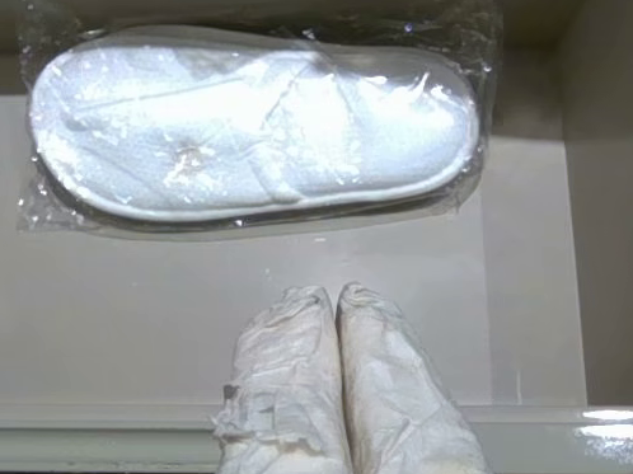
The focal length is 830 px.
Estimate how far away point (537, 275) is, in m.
0.515
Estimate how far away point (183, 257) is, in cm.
51.8
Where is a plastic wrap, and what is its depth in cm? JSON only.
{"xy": [216, 125], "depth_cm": 50.1}
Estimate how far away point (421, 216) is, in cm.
52.3
